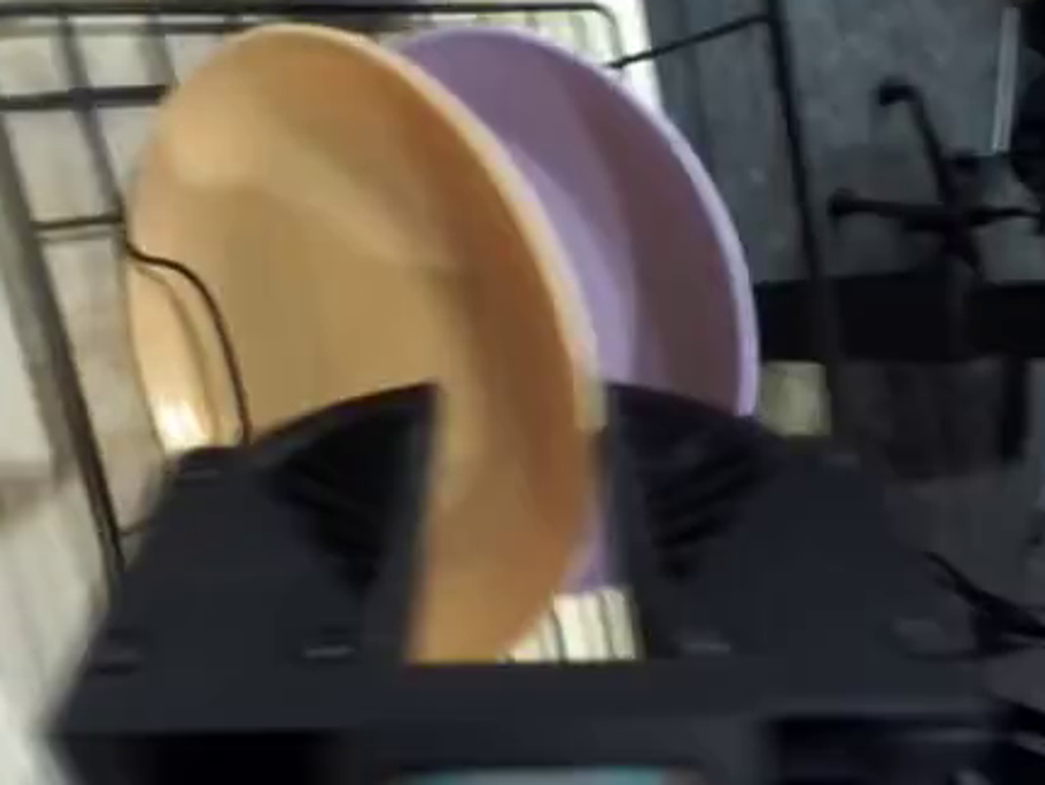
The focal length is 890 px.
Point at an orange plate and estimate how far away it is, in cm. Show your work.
Position in the image: (331, 190)
Edge pixels: (221, 46), (566, 573)
Apparent size = √((566 − 221)² + (573 − 46)²) = 630 px
Physical size ≈ 15.2 cm
Distance = focal length × physical size / apparent size = 890 × 15.2 / 630 = 21.5 cm
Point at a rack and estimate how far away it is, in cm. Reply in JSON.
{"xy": [164, 20], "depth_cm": 30.7}
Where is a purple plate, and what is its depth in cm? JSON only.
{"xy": [611, 166], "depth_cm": 25.5}
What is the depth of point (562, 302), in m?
0.174
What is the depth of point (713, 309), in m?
0.235
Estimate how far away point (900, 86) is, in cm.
233.5
